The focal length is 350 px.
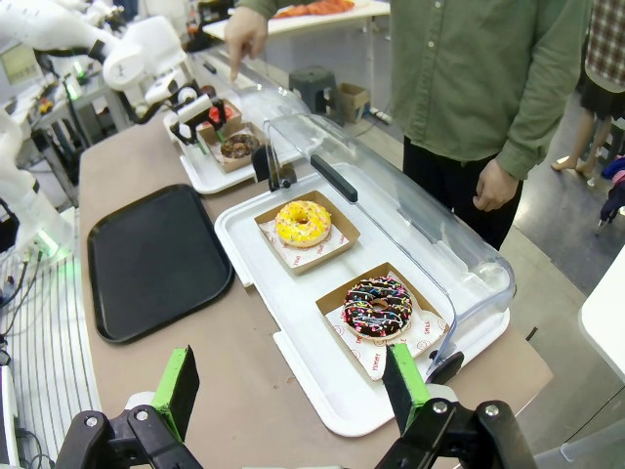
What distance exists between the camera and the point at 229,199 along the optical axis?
0.709 metres

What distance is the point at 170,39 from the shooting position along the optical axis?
609 millimetres

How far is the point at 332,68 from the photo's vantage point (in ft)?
10.220

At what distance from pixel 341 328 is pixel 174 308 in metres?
0.271

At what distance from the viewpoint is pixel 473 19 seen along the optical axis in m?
0.452

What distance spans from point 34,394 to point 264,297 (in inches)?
23.81

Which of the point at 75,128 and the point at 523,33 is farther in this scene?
the point at 75,128

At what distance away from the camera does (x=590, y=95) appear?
4.825ft

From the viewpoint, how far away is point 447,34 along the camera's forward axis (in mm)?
504

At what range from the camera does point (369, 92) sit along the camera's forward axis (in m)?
2.717

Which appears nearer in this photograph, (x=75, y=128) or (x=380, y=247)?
(x=380, y=247)

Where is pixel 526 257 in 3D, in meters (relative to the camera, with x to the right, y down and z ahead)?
(1.062, 0.079, 1.539)

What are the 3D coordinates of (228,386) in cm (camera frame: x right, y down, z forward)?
(-11.6, 19.7, 44.6)

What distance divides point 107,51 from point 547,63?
0.822 meters

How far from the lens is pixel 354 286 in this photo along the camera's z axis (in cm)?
48.8

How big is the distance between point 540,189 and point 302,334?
2.032 m

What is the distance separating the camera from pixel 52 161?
219.5 cm

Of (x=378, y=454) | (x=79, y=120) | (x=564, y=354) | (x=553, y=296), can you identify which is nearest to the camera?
(x=378, y=454)

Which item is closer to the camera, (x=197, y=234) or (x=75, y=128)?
(x=197, y=234)

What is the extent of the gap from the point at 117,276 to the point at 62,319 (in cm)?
28.5

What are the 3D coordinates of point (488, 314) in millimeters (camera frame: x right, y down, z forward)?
(207, 86, 377)

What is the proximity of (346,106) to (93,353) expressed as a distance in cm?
263.8

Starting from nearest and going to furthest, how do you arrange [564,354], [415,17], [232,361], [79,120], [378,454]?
[378,454], [232,361], [415,17], [564,354], [79,120]
